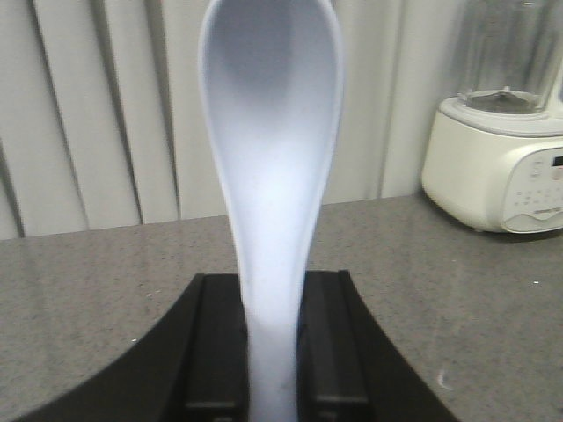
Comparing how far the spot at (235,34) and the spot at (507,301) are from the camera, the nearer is the spot at (235,34).
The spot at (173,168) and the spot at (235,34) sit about 60 cm from each other.
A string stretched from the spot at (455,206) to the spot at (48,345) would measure 58 cm.
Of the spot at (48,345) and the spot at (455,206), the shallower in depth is the spot at (48,345).
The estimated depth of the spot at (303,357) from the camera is 9 cm.
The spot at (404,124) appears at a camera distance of 73 cm.
